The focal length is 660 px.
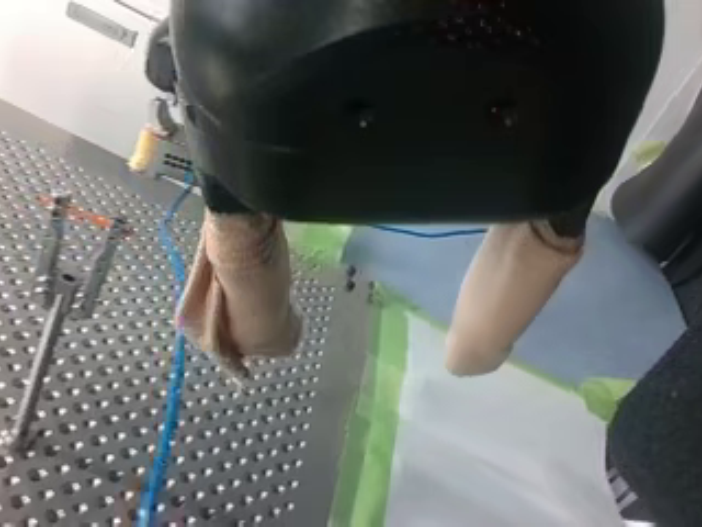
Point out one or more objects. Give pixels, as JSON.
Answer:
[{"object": "cable", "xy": [176, 374]}]

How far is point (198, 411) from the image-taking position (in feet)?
1.540

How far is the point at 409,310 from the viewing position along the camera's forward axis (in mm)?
746

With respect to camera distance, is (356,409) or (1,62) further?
(1,62)

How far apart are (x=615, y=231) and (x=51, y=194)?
0.996 meters

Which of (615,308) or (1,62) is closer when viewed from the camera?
(615,308)

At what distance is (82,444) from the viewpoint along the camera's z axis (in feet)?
1.329

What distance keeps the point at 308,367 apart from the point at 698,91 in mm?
1104

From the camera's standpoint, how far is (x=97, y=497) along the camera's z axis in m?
0.381

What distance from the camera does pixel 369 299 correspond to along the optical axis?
2.363 ft

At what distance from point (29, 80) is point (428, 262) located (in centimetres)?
73.8

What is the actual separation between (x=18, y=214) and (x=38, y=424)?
9.05 inches

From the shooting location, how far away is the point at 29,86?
1.110 meters

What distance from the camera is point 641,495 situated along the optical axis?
0.688m

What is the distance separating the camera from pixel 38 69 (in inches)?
43.34

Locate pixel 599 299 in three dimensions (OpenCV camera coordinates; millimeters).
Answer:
(369, 54, 996)

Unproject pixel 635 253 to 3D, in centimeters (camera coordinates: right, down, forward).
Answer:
(51.1, -1.7, 121.3)

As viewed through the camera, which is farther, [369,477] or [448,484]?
[448,484]
